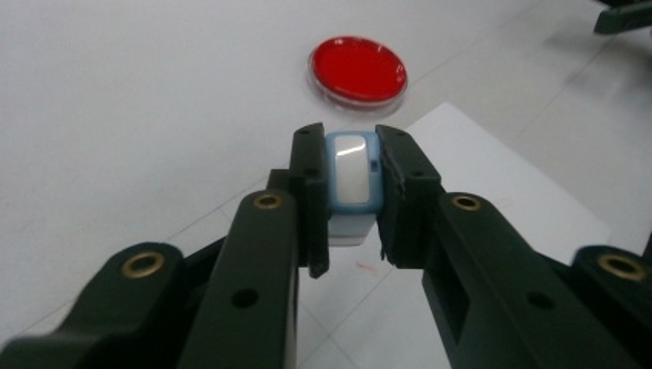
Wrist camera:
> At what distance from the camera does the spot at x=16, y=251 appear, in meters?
0.161 m
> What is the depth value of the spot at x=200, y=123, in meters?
0.223 m
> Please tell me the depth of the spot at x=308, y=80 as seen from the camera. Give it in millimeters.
263 mm
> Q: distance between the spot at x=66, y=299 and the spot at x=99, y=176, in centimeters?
6.9 cm
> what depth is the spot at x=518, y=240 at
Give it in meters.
0.066 m
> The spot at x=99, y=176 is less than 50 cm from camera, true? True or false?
true
